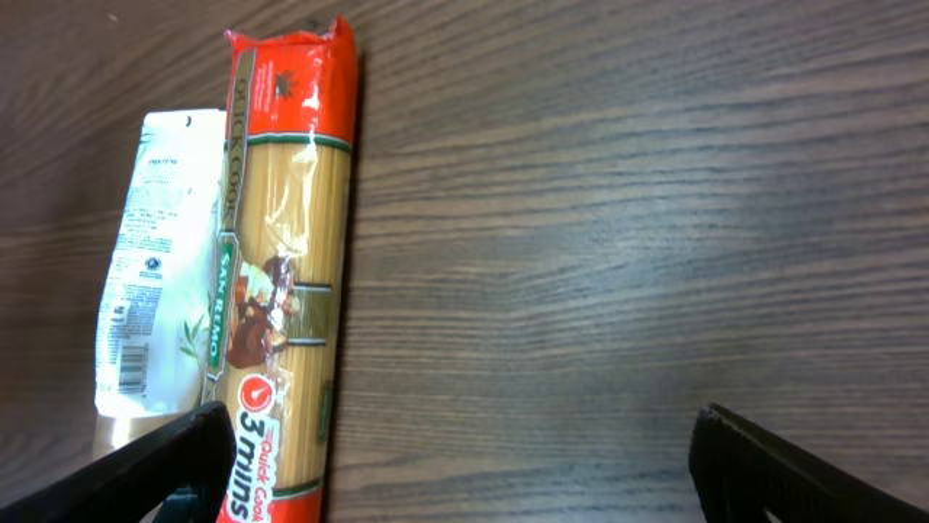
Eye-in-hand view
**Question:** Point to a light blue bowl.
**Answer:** not in frame

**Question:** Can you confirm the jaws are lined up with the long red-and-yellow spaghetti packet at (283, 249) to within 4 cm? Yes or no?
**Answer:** no

